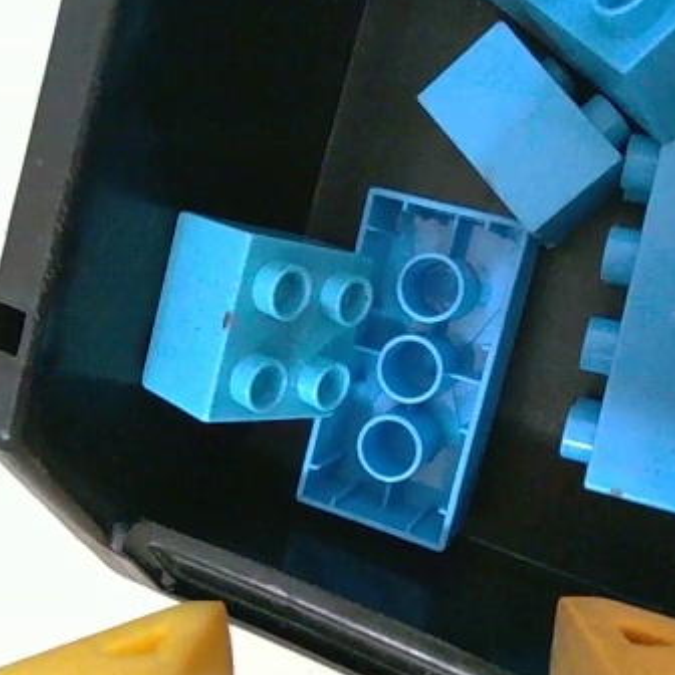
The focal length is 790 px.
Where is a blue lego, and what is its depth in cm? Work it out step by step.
Pixel: (392, 463)
Endpoints: (378, 530), (456, 207)
Apparent size = √((456 - 378)² + (530 - 207)²) = 332 px
Real size ≈ 6.3 cm
Distance = focal length × real size / apparent size = 790 × 6.3 / 332 = 15.0 cm
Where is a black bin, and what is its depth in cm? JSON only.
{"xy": [262, 11], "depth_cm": 14.0}
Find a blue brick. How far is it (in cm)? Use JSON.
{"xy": [647, 442], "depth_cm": 13.0}
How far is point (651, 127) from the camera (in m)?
0.124
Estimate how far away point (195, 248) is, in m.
0.132
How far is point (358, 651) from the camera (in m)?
0.143
